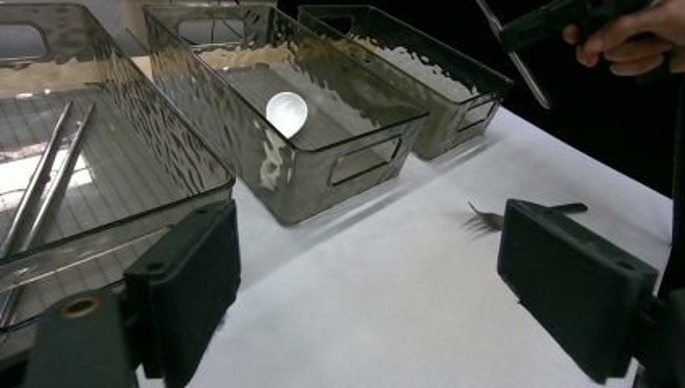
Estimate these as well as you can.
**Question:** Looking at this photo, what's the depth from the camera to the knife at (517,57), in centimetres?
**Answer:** It's roughly 36.4 centimetres from the lens.

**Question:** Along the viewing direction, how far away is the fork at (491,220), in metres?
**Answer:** I'd estimate 0.348 metres.

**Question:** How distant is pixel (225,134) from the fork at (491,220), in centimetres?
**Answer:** About 26.4 centimetres, straight-line.

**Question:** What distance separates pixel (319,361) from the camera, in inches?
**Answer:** Approximately 8.3 inches.

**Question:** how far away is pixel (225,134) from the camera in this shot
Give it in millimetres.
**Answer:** I'd say 296 millimetres.

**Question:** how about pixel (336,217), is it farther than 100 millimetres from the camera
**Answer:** yes

